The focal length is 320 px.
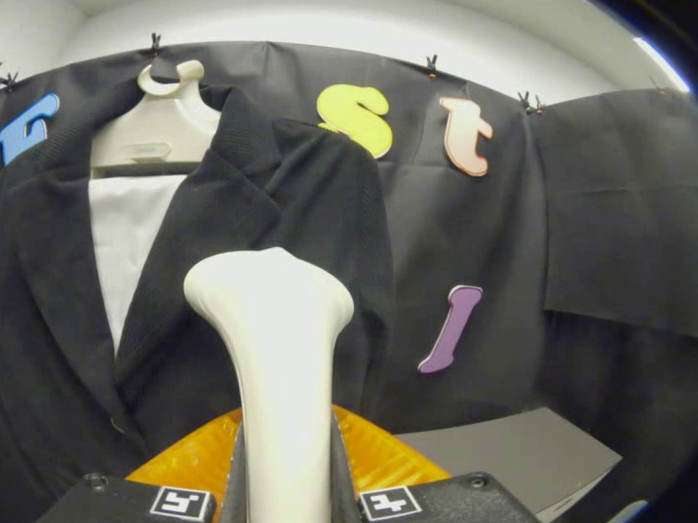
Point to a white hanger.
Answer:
(160,128)

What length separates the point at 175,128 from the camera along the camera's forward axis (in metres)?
0.221

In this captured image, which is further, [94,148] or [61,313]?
[94,148]

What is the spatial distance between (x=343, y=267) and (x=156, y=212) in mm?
145

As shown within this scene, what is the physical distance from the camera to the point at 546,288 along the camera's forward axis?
83.7 cm

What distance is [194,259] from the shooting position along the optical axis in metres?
0.189

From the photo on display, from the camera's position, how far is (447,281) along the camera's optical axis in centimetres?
78.7

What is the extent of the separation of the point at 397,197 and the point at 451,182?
0.166m

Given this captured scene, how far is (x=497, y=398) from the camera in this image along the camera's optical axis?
2.918 ft

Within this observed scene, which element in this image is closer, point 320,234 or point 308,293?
point 308,293

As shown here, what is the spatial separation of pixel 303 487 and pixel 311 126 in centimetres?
29.4

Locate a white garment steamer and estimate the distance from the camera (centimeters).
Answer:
(277, 356), 12.0 centimeters

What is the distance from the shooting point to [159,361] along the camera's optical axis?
0.180 m

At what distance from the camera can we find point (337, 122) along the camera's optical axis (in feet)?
2.228

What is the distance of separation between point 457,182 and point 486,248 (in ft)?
0.716

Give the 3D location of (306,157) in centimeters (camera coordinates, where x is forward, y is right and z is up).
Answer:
(24.7, -3.1, 9.8)

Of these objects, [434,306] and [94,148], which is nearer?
[94,148]

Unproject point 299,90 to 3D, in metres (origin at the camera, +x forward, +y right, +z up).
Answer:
(0.660, -0.095, 0.477)

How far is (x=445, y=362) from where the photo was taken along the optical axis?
836 millimetres

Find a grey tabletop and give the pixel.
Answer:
(519, 459)

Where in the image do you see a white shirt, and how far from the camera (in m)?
(129, 230), 0.190 m

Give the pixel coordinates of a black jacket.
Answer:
(207, 207)
